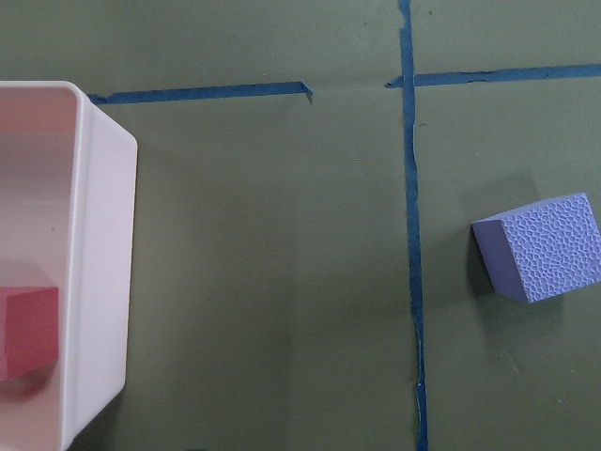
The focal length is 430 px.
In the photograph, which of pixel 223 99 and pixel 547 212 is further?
pixel 223 99

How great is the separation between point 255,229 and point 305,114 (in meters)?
0.108

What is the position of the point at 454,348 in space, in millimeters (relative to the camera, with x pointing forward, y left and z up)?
(357, -125, -102)

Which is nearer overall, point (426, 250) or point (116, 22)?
point (426, 250)

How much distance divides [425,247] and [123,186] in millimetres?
253

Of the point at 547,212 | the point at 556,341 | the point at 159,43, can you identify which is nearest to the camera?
the point at 547,212

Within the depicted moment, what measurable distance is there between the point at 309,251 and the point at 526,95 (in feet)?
0.730

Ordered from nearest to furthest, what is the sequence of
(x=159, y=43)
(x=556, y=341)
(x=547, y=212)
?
(x=547, y=212)
(x=556, y=341)
(x=159, y=43)

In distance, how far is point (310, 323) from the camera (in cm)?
36.5

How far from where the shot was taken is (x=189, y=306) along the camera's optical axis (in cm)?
37.2

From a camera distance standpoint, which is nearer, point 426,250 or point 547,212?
point 547,212

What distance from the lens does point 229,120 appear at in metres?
0.376

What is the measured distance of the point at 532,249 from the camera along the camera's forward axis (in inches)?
11.75

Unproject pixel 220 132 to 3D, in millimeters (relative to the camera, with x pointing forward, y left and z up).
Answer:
(376, 71, 80)

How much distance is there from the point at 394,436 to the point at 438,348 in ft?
0.266

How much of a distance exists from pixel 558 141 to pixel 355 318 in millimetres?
223

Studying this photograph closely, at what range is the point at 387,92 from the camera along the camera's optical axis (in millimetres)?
368

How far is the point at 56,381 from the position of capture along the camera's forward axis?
0.375m

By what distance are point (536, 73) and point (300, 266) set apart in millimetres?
254

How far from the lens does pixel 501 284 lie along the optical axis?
1.099ft

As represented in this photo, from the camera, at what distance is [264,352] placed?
0.367 m

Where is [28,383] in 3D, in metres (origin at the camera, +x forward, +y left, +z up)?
(0.376, 0.238, -0.139)

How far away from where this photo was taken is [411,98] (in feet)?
1.203
